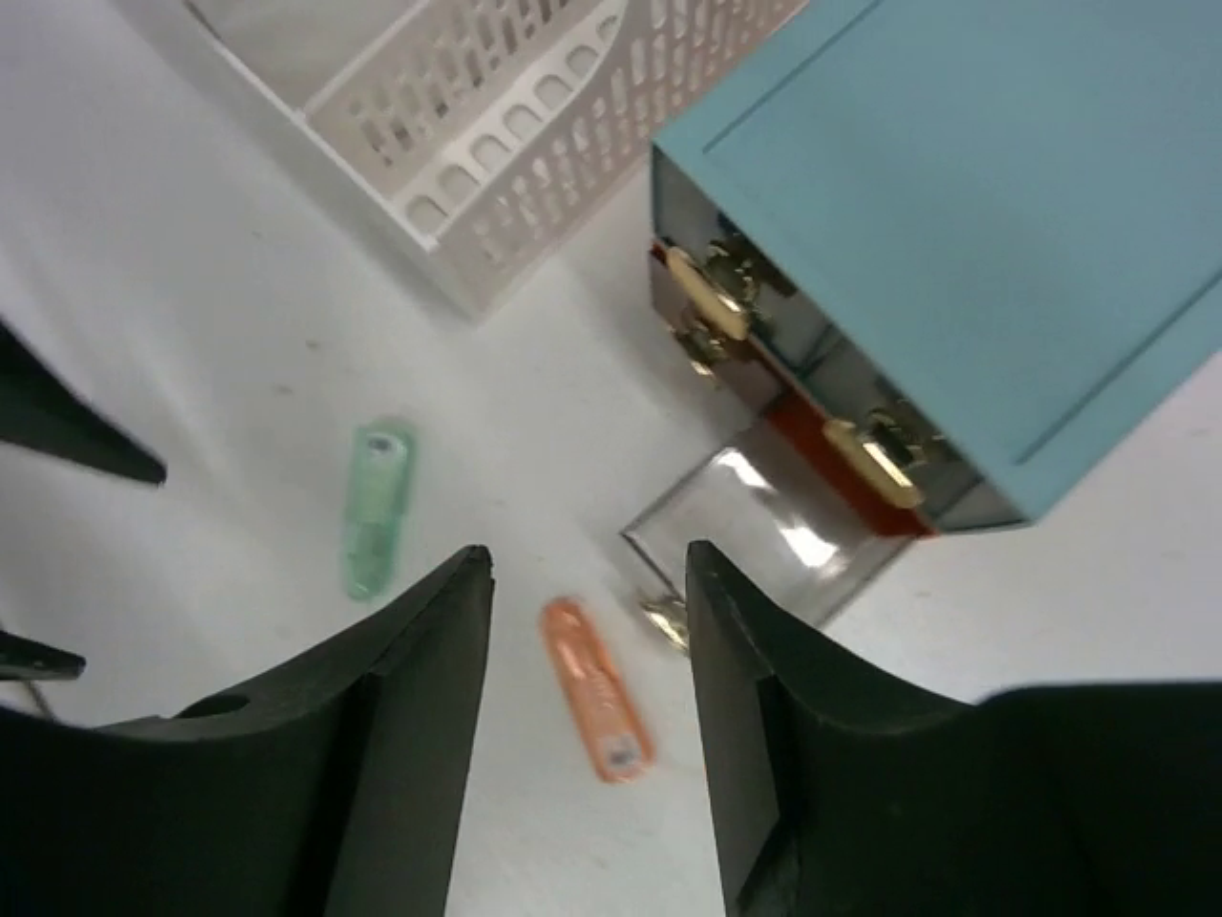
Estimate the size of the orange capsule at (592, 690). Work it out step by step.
Real size ≈ 8.6 cm
Endpoints: (550, 604), (635, 779)
Size in pixels = sqrt((635 - 550)^2 + (779 - 604)^2) = 195 px
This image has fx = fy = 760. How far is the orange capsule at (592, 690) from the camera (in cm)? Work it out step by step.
Depth = focal length * real size / size in pixels = 760 * 8.6 / 195 = 33.5 cm
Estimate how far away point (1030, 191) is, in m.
0.225
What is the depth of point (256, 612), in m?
0.367
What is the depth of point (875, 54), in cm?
23.4
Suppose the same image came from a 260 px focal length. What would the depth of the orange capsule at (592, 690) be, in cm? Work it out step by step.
Depth = focal length * real size / size in pixels = 260 * 8.6 / 195 = 11.5 cm
